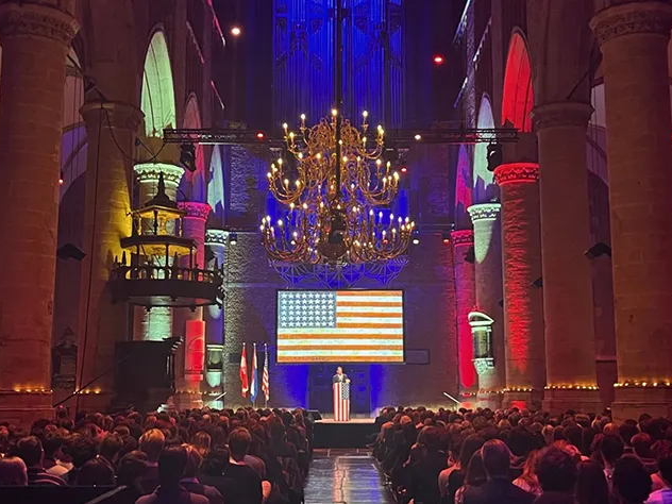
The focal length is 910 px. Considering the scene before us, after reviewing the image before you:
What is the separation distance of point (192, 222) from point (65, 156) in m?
4.41

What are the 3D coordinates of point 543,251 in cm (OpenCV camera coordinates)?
(363, -1, 1588)

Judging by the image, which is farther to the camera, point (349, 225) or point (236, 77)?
point (236, 77)

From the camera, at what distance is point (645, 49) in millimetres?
11520

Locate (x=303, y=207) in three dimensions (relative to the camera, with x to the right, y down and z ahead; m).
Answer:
(-0.60, -0.82, 16.91)

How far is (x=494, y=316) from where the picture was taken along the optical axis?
23.1 metres

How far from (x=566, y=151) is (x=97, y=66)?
27.6ft

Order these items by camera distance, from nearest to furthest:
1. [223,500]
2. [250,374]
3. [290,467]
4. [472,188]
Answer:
[223,500], [290,467], [472,188], [250,374]

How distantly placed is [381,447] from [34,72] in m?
7.80

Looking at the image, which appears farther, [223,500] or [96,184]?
[96,184]

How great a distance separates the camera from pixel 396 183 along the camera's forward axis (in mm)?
16864

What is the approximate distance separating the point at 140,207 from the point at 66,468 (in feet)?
32.7

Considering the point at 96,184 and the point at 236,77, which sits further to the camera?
the point at 236,77

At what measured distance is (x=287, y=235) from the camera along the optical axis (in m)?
27.5

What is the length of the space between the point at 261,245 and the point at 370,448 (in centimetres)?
1066

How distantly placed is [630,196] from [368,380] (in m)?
18.9

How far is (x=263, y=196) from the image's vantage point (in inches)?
1190

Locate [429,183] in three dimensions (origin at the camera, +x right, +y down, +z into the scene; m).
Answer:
(3.09, -2.28, 30.22)

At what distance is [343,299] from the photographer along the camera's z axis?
29.3 meters

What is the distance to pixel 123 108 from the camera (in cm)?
1617

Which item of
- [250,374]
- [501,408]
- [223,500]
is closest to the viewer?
[223,500]

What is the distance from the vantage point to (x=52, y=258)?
11.8 m

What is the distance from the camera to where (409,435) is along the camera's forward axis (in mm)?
11358
